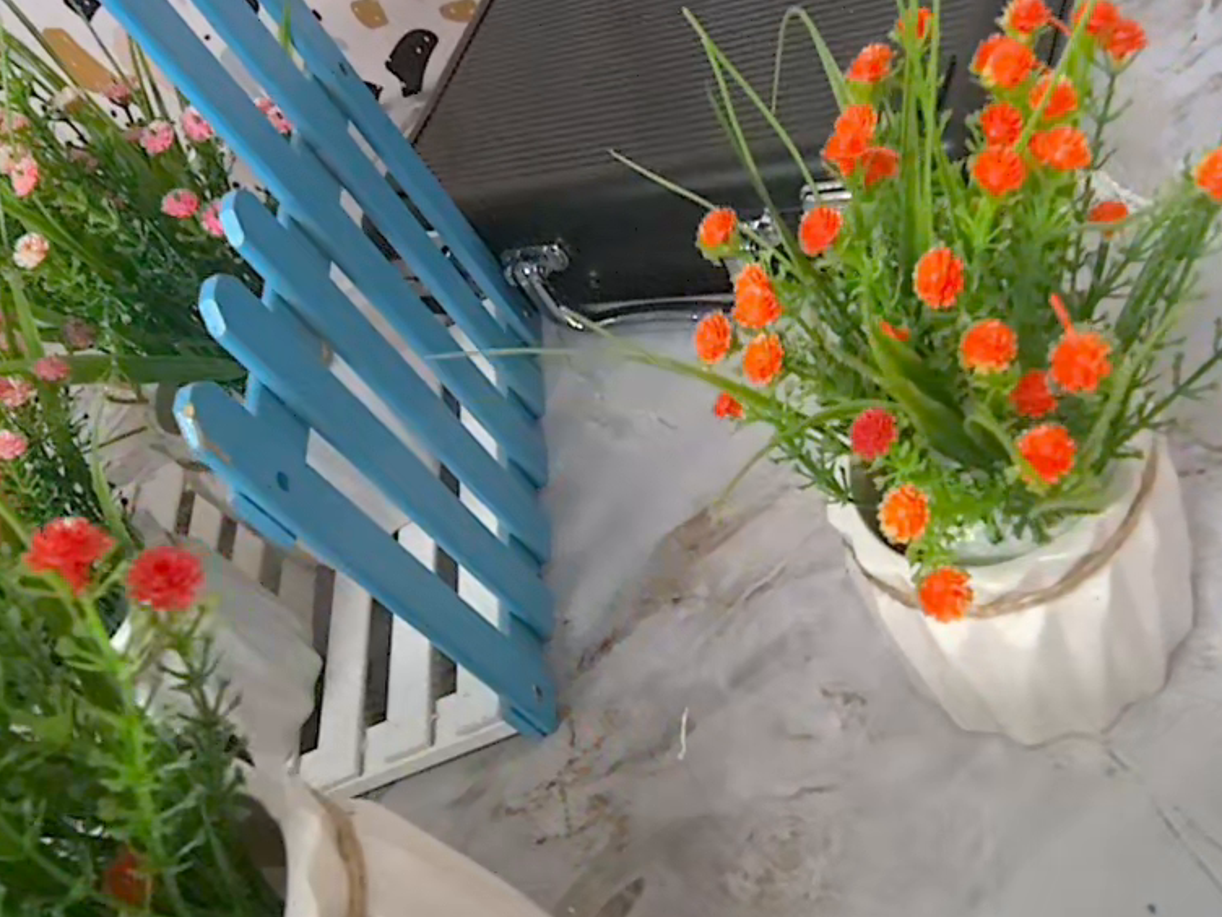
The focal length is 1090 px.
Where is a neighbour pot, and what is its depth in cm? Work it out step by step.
Location: (1035, 669)
Opposite edges: (889, 635), (1189, 570)
Span in the image = sqrt((1189 - 889)^2 + (635 - 570)^2) = 307 px
Real span ≈ 8.0 cm
Depth = focal length * real span / span in the image = 1090 * 8.0 / 307 = 28.4 cm
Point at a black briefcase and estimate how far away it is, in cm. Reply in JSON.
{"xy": [571, 80], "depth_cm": 48.6}
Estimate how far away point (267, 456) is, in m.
0.292
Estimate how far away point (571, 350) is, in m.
0.490
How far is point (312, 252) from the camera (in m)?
0.349
